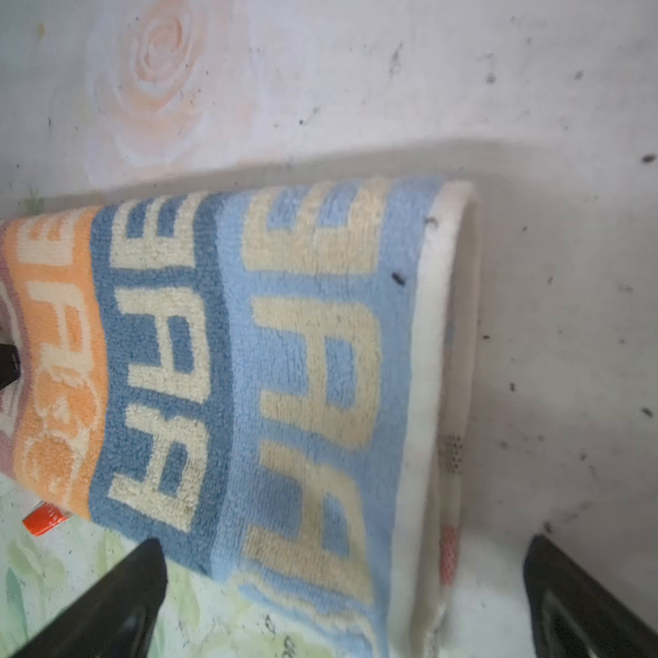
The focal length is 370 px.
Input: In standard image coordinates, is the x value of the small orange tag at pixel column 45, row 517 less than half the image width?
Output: Yes
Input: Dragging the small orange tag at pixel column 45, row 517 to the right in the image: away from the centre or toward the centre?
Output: Toward the centre
